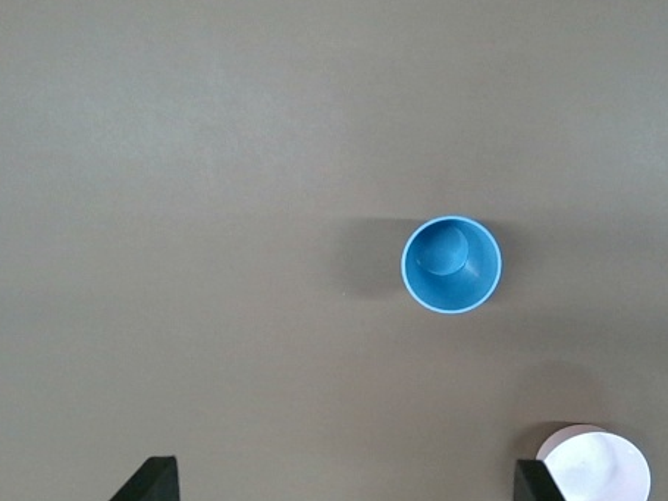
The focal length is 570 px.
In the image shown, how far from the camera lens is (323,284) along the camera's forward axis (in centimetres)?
58.6

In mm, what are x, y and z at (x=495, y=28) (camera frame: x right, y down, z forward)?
(154, -210, 538)

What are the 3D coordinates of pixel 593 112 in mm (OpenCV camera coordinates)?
(253, -135, 539)

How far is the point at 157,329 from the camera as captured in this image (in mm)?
608

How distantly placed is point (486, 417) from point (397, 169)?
27.9 cm

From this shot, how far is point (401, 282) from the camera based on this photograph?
1.902ft

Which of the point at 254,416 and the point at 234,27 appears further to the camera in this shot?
the point at 254,416

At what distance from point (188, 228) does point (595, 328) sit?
1.412 feet

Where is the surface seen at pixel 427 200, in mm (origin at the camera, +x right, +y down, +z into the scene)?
(94, -50, 566)

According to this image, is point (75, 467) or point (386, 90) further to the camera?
point (75, 467)

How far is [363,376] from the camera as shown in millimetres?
596

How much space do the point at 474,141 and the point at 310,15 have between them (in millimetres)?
197

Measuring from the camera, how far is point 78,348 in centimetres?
61.8

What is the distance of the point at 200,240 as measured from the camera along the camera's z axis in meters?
0.59

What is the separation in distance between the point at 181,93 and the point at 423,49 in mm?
238

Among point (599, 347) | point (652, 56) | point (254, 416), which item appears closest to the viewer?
point (652, 56)

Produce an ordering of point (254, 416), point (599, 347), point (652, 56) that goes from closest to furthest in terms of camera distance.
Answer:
point (652, 56) < point (599, 347) < point (254, 416)

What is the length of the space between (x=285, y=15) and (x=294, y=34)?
0.062 feet

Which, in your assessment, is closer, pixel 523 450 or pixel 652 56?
pixel 652 56

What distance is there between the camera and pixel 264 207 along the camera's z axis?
1.904 ft

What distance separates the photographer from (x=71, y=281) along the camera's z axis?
0.61 meters

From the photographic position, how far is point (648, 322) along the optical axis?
0.56m

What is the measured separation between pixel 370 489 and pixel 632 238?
1.262 ft
